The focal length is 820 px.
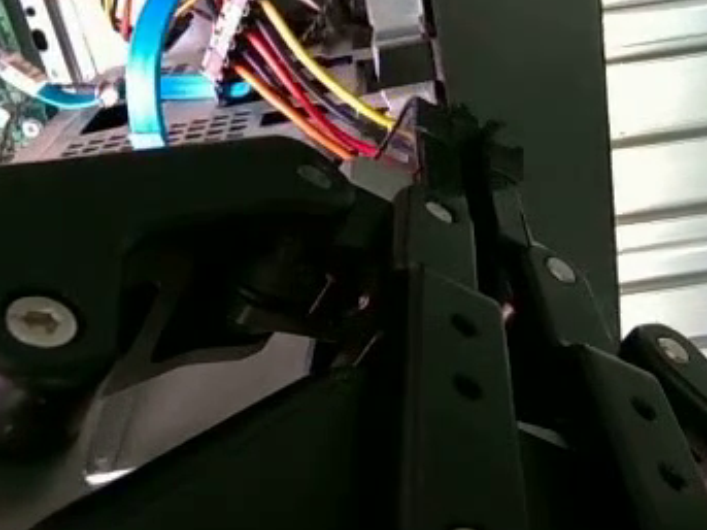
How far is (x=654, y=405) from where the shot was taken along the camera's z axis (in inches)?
3.81

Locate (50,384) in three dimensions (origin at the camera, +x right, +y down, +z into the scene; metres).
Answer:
(-0.025, 0.010, 0.068)

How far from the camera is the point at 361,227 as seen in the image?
11.7 centimetres

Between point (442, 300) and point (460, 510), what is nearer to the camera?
point (460, 510)

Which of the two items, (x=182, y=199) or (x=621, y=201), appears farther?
(x=621, y=201)

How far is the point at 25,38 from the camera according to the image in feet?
1.127

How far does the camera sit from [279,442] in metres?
0.078

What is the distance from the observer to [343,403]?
87 mm

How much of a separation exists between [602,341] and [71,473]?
0.072m

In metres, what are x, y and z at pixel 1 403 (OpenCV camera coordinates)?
(-0.029, 0.011, 0.068)

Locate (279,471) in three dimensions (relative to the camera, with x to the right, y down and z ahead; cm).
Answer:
(-0.7, 1.9, 7.5)

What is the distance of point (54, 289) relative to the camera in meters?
0.075

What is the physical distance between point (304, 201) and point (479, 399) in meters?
0.038

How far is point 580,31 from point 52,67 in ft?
0.832

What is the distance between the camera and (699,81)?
0.366 metres

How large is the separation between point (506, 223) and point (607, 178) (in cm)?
6.5

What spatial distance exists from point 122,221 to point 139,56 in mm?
110

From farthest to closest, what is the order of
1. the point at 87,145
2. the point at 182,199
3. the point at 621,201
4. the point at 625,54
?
1. the point at 621,201
2. the point at 625,54
3. the point at 87,145
4. the point at 182,199

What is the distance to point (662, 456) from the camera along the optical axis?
0.088m

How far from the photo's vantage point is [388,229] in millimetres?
119

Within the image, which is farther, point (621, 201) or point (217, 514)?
point (621, 201)

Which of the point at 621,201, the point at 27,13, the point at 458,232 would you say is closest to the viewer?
the point at 458,232
